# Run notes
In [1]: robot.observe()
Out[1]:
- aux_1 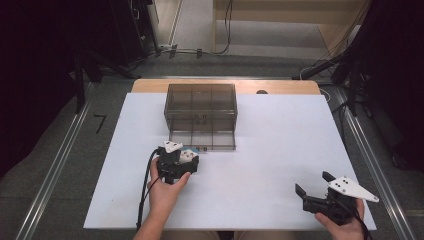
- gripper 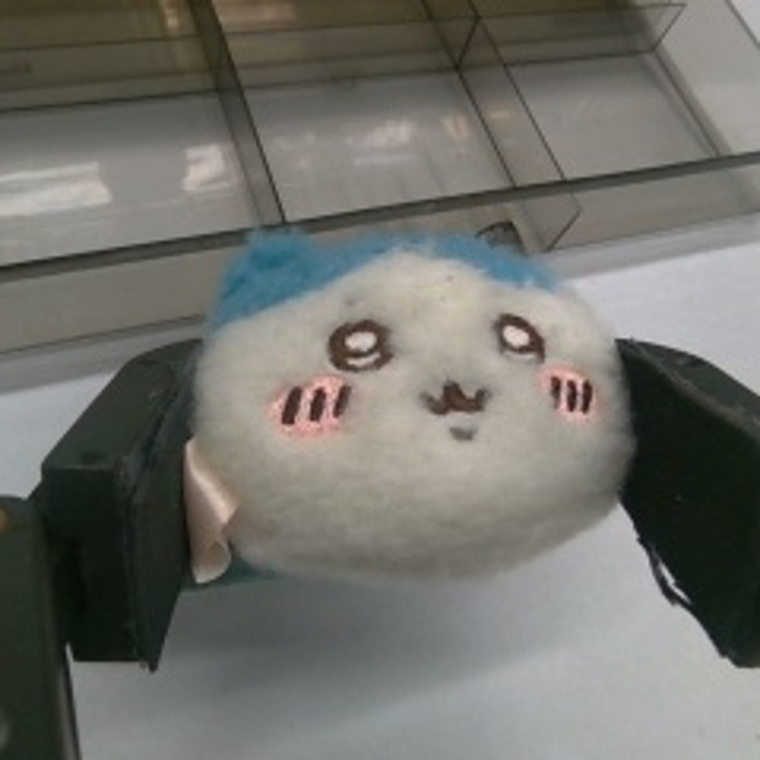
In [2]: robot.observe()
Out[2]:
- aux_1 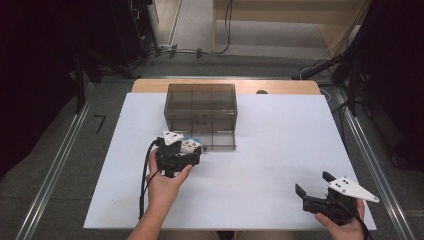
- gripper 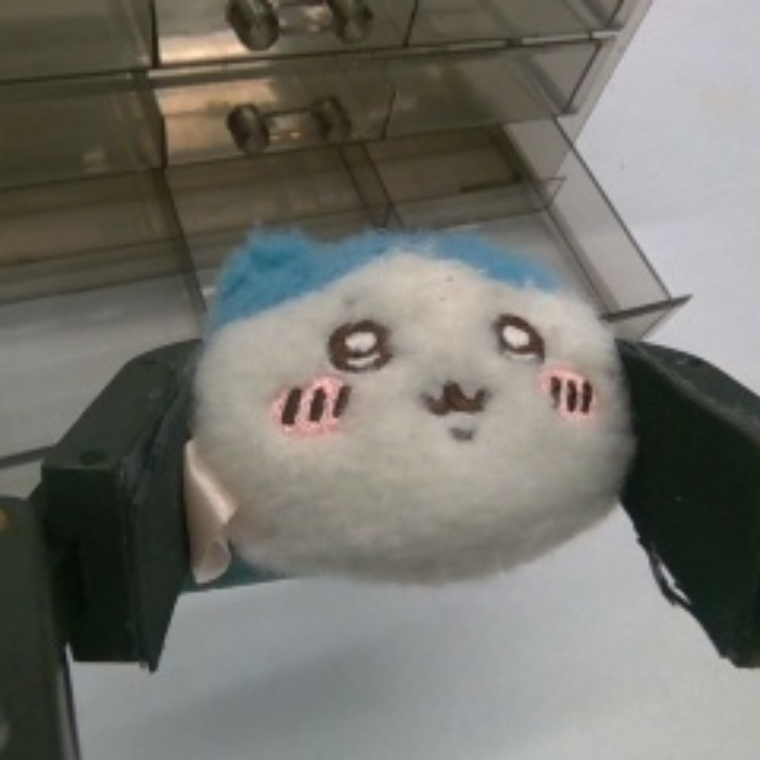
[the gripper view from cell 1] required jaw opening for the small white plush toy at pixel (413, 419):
0.052 m.
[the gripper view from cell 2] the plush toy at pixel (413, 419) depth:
0.073 m.
